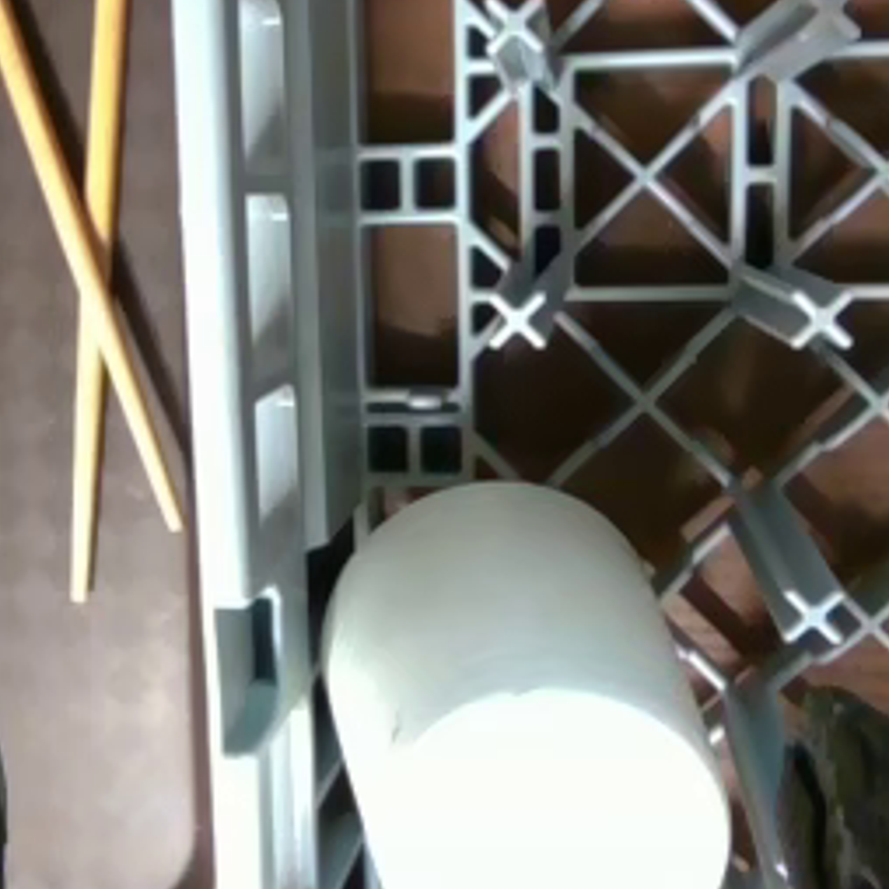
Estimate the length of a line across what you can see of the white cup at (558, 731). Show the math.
Actual size ≈ 5.8 cm
Edge pixels: (356, 792), (688, 693)
Size in pixels = √((688 - 356)² + (792 - 693)²) = 346 px
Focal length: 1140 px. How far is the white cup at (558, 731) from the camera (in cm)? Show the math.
Depth = focal length × actual size / size in pixels = 1140 × 5.8 / 346 = 19.1 cm
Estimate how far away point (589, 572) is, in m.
0.22
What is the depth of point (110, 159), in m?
0.30
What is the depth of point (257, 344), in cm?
21.9
